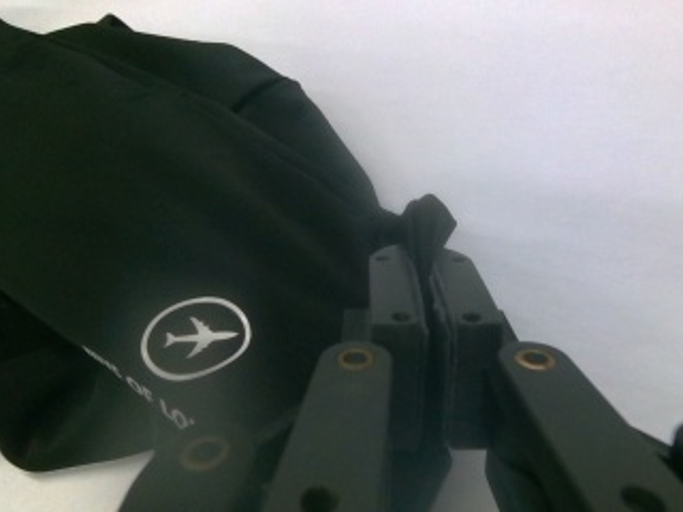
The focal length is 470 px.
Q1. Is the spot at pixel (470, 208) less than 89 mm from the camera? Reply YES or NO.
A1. NO

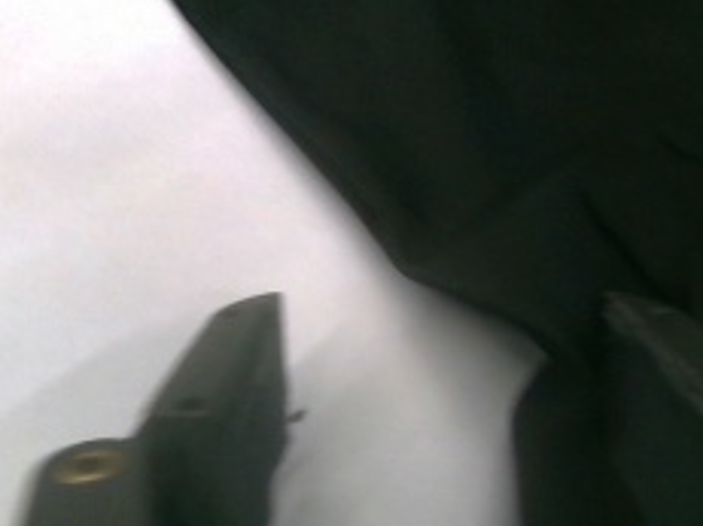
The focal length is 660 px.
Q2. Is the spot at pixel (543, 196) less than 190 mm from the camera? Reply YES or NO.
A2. YES

